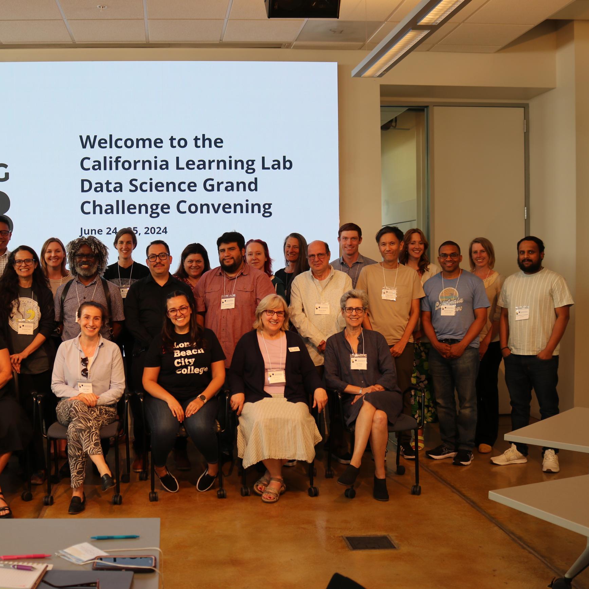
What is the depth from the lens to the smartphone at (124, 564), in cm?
171.1
